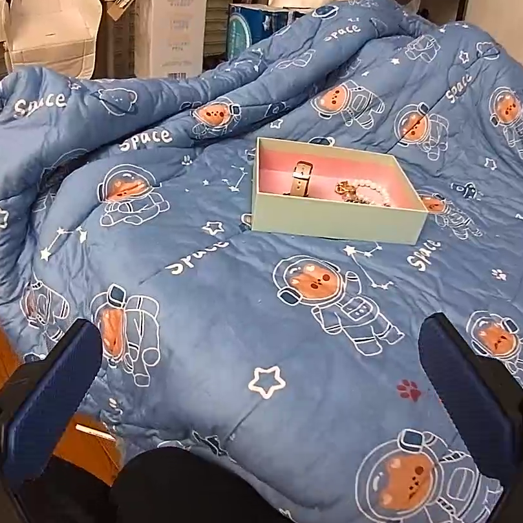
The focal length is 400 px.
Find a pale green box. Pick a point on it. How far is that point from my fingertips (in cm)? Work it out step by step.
Where the fingertips would meet: at (260, 308), depth ≈ 13.1 cm
Pale green box: at (333, 224), depth ≈ 43.1 cm
Forward = object depth − fingertip depth = 43.1 − 13.1 = 30.0 cm
Right of the fingertips ≈ 8.0 cm
Down from the fingertips ≈ -1.4 cm
Distance = √(forward² + right² + down²) = √(30.0² + 8.0² + (-1.4)²) = 31.1 cm
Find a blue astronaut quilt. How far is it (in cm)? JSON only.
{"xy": [327, 299], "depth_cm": 35.2}
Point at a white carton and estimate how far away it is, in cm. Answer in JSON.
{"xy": [174, 15], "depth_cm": 73.0}
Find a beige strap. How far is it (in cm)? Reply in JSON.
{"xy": [300, 178], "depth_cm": 45.2}
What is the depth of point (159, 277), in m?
0.34
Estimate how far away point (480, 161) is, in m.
0.62
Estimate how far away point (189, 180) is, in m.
0.49
